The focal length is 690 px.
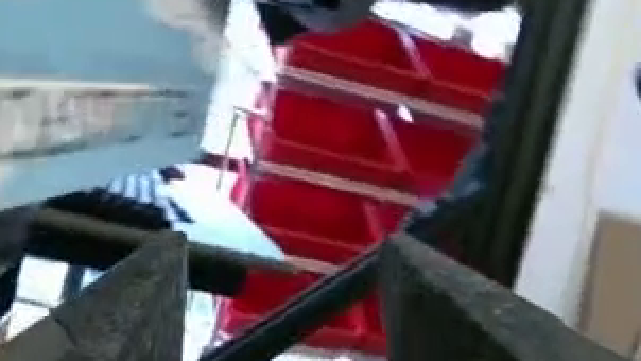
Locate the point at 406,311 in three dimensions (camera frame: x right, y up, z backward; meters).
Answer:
(0.011, -0.017, -0.092)

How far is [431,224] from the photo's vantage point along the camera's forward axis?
1.577ft

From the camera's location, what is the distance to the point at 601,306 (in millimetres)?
2125

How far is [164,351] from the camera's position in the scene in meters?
0.078

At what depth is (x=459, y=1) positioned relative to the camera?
23.7 cm

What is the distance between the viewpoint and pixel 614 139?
7.279ft

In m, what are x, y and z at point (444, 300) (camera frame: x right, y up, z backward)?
(0.013, -0.013, -0.080)

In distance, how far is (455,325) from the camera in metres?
0.077

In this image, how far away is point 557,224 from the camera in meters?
2.180

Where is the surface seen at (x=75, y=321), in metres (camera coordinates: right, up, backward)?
(-0.026, -0.015, -0.071)

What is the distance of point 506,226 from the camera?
47.8 cm

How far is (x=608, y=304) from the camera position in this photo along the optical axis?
6.983 ft
